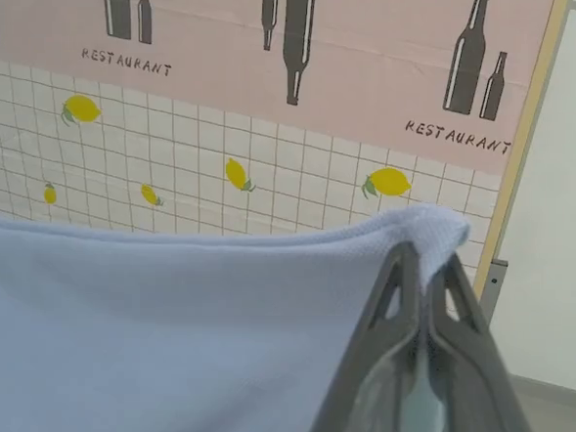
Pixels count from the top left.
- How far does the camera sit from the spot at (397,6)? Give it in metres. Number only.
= 0.712
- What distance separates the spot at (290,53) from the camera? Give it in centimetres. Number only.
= 80.7
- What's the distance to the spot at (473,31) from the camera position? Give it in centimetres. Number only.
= 67.9
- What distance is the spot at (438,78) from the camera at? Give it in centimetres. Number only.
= 72.6
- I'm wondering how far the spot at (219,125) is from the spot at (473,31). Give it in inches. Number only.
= 18.4
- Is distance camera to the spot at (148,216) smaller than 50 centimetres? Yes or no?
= No.
